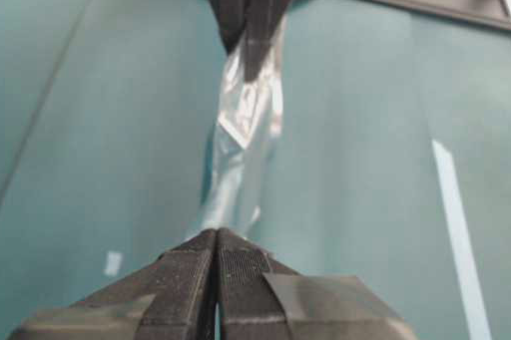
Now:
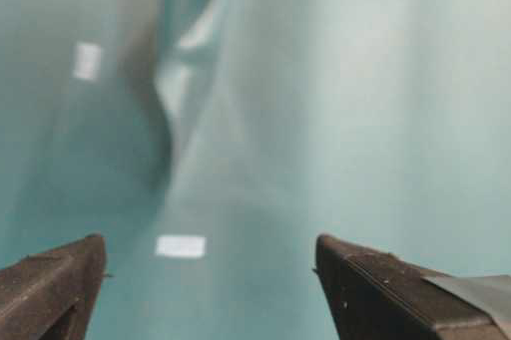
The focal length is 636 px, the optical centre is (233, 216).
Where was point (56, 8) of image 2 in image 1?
[108, 226]
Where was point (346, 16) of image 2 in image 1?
[286, 243]
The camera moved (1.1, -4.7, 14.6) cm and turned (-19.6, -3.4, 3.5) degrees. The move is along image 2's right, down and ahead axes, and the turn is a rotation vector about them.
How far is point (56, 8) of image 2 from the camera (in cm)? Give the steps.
In image 1: (108, 226)
Lens distortion: small
With the camera's turn undone = (108, 226) rotated by (19.6, 3.4, -3.5) degrees = (136, 9)
Shift in x = 136 - 56 = 80 px
Pixels from centre = 136 - 233 = -97 px
Depth = (focal length * move right - pixels from centre * move ahead) / shift = (636 * 1.1 - (-97) * 14.6) / 80 = (699.6 - (-1416.2)) / 80 = 2115.8 / 80 = 26.4 cm
